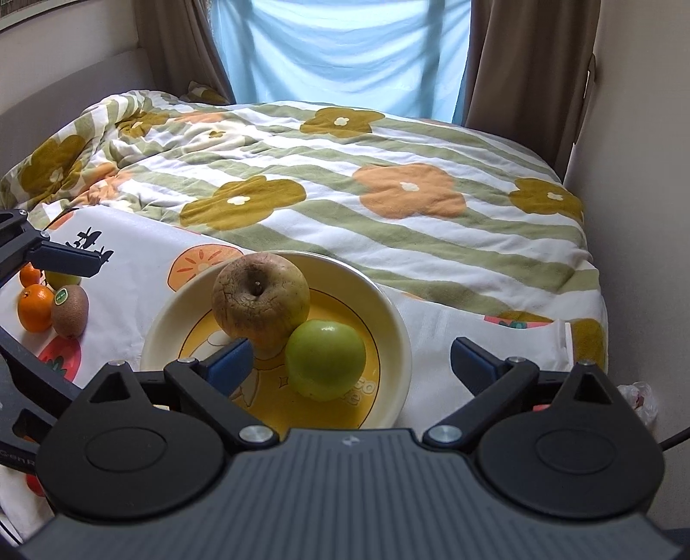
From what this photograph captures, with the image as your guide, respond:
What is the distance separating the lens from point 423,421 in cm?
20.9

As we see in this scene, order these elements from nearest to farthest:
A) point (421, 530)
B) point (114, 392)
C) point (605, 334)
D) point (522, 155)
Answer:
point (421, 530) < point (114, 392) < point (605, 334) < point (522, 155)

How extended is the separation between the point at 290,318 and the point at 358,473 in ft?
0.567

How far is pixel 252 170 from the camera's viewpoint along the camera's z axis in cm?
85.8

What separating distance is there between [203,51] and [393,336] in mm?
1758

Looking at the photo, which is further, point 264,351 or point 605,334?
point 605,334

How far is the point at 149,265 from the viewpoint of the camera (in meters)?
0.317

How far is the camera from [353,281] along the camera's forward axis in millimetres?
268

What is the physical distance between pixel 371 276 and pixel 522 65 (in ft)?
3.480

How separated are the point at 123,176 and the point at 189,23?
995mm

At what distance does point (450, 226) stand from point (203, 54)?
5.071 feet

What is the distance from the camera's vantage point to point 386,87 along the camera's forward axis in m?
1.317

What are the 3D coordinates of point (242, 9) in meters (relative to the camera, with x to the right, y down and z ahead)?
(-0.537, -1.292, 1.174)

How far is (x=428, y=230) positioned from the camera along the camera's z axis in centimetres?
65.9

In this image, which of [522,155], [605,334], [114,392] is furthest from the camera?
[522,155]

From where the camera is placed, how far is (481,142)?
96.6 cm

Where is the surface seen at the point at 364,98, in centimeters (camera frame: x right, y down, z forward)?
(7.4, -78.5, 138.0)

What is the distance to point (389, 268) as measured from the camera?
0.580 m

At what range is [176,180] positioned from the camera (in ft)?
2.716

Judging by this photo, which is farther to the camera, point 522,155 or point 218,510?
point 522,155

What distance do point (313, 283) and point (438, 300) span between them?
0.966ft

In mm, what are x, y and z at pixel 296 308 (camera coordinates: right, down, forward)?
(-36, 30, 217)
